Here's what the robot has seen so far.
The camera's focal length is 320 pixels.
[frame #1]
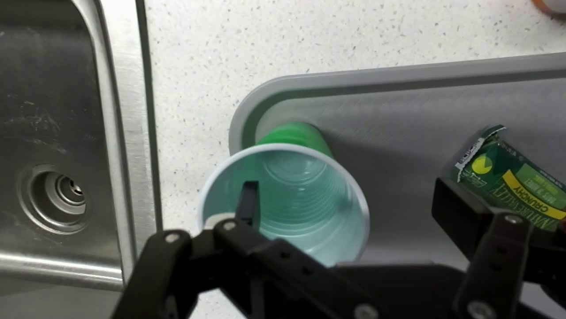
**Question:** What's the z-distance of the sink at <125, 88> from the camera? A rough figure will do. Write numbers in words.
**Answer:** Twenty-eight centimetres.

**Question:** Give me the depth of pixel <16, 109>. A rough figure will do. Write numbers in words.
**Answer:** Thirty-nine centimetres.

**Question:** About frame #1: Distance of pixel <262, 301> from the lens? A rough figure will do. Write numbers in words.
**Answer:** Ten centimetres.

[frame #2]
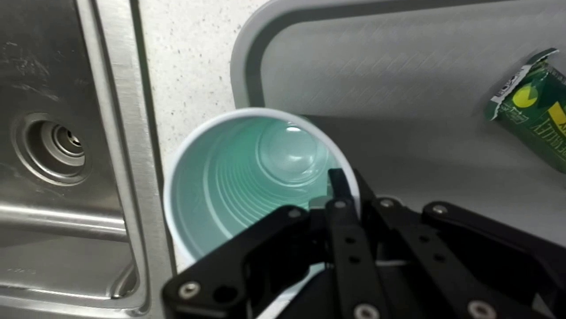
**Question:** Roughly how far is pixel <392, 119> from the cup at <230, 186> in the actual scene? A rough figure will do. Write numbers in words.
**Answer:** Fourteen centimetres.

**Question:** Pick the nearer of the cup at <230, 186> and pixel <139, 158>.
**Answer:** The cup at <230, 186>.

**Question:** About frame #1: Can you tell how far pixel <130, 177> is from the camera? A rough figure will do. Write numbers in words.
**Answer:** Thirty-one centimetres.

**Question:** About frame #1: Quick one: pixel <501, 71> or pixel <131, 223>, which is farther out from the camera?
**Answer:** Pixel <131, 223>.

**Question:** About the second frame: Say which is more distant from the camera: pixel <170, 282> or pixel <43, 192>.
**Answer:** Pixel <43, 192>.

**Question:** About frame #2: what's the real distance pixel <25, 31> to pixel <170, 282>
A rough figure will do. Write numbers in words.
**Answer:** Thirty-nine centimetres.

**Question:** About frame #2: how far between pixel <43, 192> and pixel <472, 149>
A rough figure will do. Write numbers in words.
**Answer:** Fifty-four centimetres.

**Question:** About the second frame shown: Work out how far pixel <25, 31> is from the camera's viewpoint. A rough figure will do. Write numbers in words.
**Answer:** Thirty-four centimetres.

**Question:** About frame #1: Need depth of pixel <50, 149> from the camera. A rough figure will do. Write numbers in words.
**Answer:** Forty-two centimetres.

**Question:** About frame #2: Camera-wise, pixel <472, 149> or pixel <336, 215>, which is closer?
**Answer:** Pixel <336, 215>.

